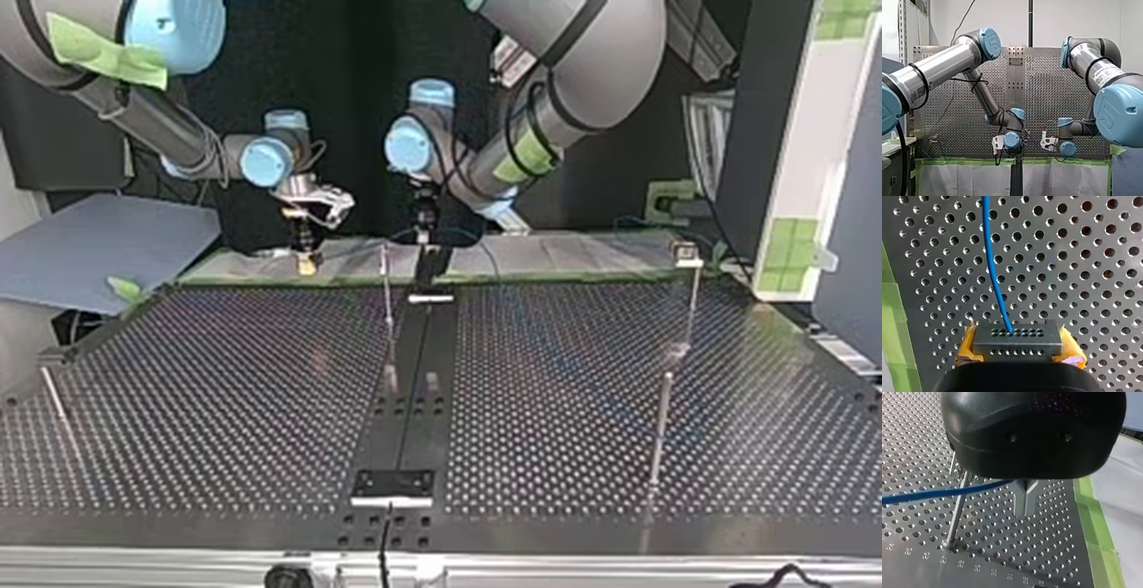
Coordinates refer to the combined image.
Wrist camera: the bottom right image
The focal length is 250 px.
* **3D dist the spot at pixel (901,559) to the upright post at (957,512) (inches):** 3.1
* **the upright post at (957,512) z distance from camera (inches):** 10.3
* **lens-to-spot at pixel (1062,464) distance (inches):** 3.5
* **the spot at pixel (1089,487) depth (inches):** 19.9
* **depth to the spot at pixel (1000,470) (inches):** 3.6
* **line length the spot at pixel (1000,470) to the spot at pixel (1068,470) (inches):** 1.0
